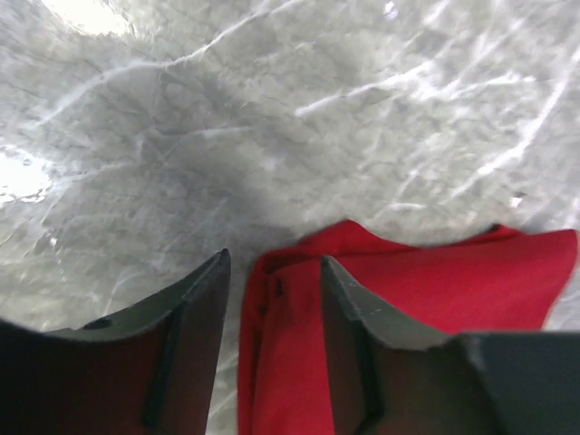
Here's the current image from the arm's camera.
Kindly provide the distance between the surface at [157, 356] and the surface at [20, 287]. In mm, please. Answer: 107 mm
camera to the surface at [20, 287] distance pls
In mm, please. Answer: 140 mm
The surface at [157, 90] is less than 300 mm from camera, true? Answer: yes
What's farther from the viewpoint: the surface at [489, 217] or the surface at [160, 119]? Answer: the surface at [489, 217]
